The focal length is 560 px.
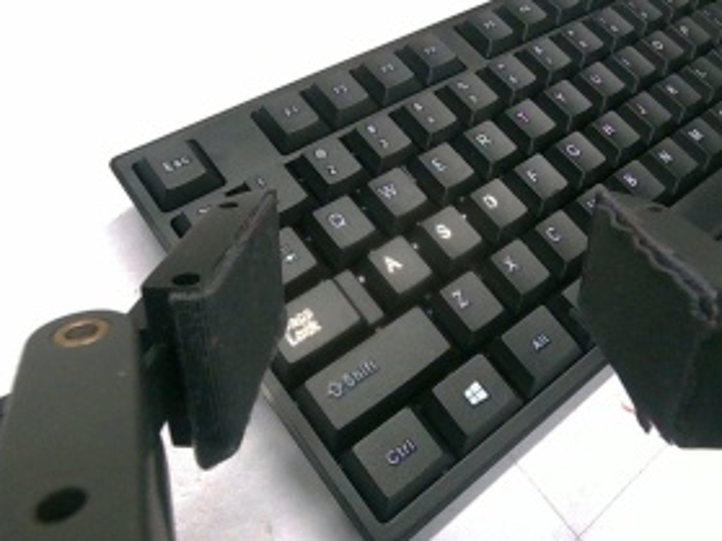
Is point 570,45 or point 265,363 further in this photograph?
point 570,45

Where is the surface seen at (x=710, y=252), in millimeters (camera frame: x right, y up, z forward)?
(53, 3, 82)

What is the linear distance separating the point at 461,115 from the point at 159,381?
13.8cm

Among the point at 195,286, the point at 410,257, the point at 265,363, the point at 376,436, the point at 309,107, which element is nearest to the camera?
the point at 195,286

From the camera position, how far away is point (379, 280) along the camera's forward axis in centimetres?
14.9

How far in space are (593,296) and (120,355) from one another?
8.0cm

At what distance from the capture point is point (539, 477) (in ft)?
0.474

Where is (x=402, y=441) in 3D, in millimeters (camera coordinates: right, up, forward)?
(10, -40, 129)

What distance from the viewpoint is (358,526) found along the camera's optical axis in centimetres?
12.4

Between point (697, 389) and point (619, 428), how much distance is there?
0.086m

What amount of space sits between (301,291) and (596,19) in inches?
6.33

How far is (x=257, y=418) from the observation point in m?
0.145

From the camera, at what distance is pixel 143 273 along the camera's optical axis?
0.164 metres

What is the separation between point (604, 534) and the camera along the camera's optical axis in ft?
0.454

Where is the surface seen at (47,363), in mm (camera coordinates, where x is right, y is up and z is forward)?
(-38, -11, 71)

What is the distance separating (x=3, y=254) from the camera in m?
0.162

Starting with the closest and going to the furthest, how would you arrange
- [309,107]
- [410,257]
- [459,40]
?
[410,257], [309,107], [459,40]

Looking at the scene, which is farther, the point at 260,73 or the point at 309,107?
the point at 260,73

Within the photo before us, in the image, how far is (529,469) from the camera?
145 mm

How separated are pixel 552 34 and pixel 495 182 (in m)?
0.081

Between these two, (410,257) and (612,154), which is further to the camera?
(612,154)

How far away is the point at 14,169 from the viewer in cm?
17.6

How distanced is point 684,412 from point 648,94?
0.505ft
